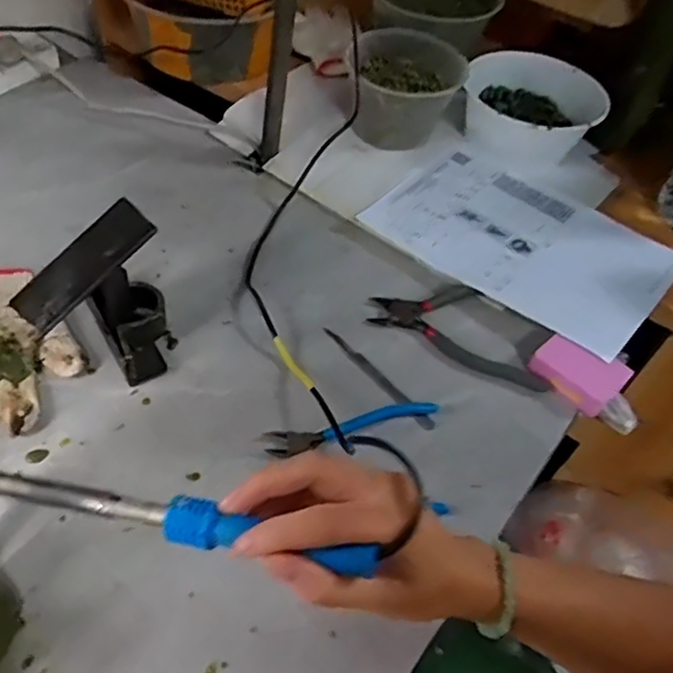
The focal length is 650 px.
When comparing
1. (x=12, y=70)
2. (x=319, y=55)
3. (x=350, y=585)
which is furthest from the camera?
(x=319, y=55)

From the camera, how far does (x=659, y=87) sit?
902mm

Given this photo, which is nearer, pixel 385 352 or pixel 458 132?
pixel 385 352

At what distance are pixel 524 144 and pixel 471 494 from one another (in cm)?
44.5

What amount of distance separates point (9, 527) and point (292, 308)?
321 millimetres

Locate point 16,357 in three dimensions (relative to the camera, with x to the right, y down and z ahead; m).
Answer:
(-0.287, 0.019, 0.563)

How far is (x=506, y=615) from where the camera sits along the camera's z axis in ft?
1.208

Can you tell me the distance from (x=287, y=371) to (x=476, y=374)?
0.576ft

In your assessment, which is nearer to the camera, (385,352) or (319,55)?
(385,352)

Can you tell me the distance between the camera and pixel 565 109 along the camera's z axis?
91.5 cm

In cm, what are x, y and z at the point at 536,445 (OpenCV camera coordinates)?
(16.9, 9.4, 56.9)

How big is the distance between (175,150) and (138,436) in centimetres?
41.9

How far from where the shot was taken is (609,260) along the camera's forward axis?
0.729 metres

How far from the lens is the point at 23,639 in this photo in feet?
1.416

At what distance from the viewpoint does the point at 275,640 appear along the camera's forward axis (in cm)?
44.7

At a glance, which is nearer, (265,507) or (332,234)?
(265,507)

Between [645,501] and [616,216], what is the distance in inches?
15.10

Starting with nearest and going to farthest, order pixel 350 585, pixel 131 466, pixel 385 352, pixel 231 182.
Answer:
pixel 350 585 < pixel 131 466 < pixel 385 352 < pixel 231 182

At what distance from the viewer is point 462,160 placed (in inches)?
33.29

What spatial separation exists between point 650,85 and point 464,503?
66.2 cm

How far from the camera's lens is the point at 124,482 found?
0.508 metres

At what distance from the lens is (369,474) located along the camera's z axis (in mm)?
344

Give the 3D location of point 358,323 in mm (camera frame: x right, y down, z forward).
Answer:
(21, -13, 654)
